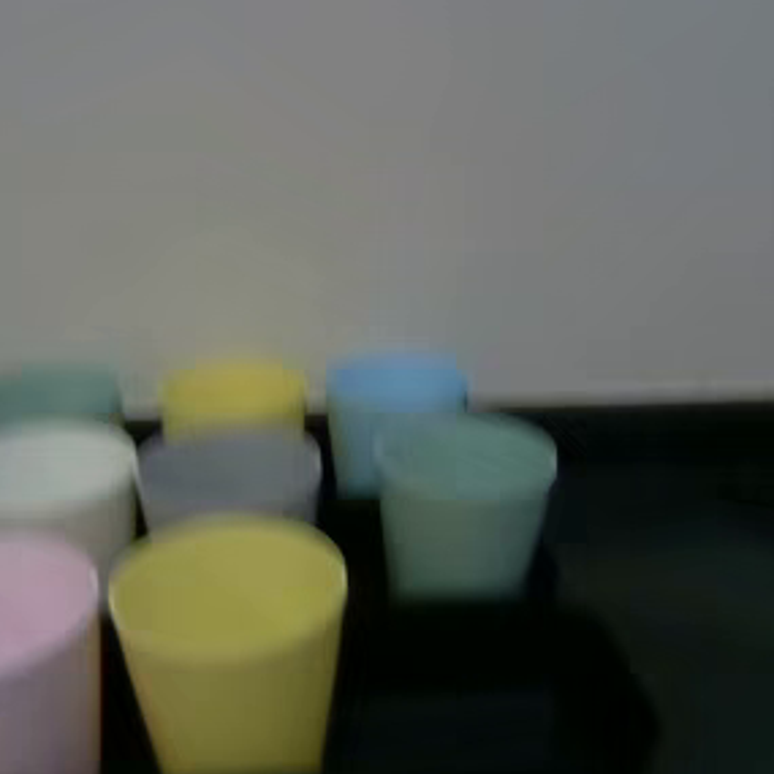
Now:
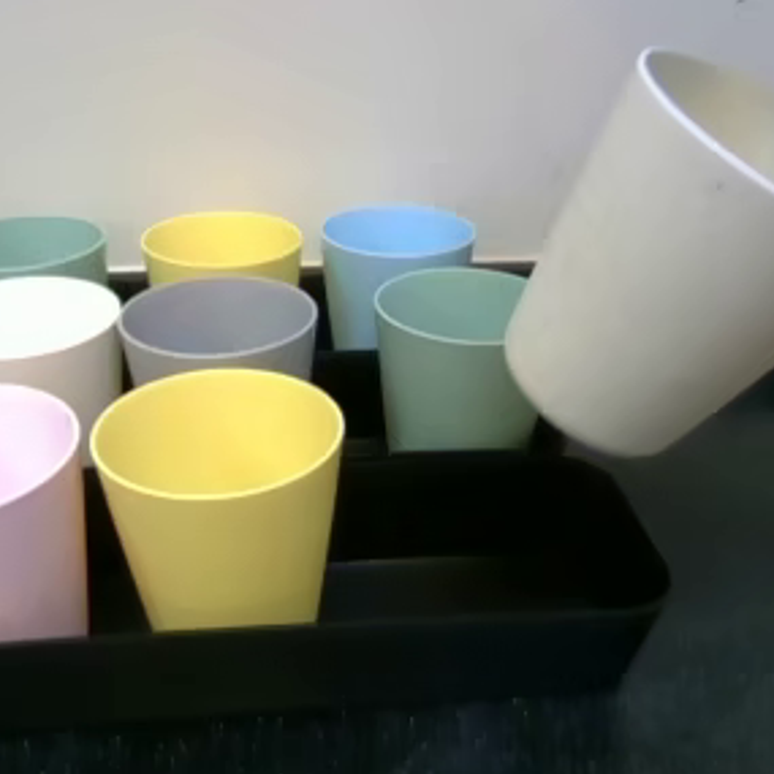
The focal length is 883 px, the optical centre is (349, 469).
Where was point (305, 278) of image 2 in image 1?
[309, 421]
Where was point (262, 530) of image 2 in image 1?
[268, 684]
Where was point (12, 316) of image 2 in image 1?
[34, 467]
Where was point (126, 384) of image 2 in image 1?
[140, 527]
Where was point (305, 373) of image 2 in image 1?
[310, 521]
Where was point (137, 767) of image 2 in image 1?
out of view
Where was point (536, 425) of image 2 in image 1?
[529, 569]
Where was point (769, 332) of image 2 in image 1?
moved
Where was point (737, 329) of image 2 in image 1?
moved
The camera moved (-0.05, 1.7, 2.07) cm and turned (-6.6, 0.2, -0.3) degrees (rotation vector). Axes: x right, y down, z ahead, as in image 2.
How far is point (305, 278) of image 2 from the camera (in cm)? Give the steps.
Match in image 1: (309, 421)
Lens distortion: small
With the camera's turn undone = (309, 421) rotated by (6.6, -0.2, 0.3) degrees = (306, 318)
Parallax in y = 318 - 278 = 40 px
Pixels from centre = 318 - 469 = -151 px
Depth = (focal length * move down - pixels from centre * move ahead) / parallax = (883 * 1.7 - (-151) * 2.07) / 40 = (1501.1 - (-312.57)) / 40 = 1813.67 / 40 = 45.3 cm
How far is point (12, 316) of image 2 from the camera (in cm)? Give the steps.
Match in image 1: (34, 467)
Lens distortion: small
With the camera's turn undone = (34, 467) rotated by (6.6, -0.2, 0.3) degrees = (29, 363)
Parallax in y = 363 - 316 = 47 px
Pixels from centre = 363 - 469 = -106 px
Depth = (focal length * move down - pixels from centre * move ahead) / parallax = (883 * 1.7 - (-106) * 2.07) / 47 = (1501.1 - (-219.42)) / 47 = 1720.52 / 47 = 36.6 cm
